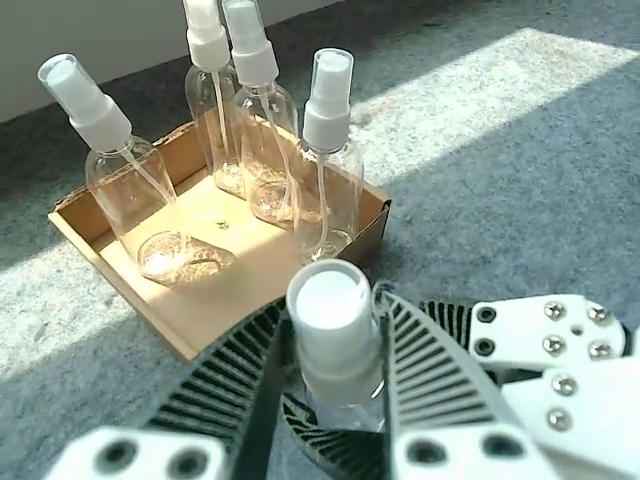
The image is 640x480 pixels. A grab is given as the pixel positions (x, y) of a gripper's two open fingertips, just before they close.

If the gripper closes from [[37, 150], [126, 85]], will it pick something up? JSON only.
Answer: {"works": true}

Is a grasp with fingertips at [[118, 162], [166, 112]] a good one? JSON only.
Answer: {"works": false, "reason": "misses"}

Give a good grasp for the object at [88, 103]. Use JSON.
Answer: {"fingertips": [[73, 147], [123, 99]]}

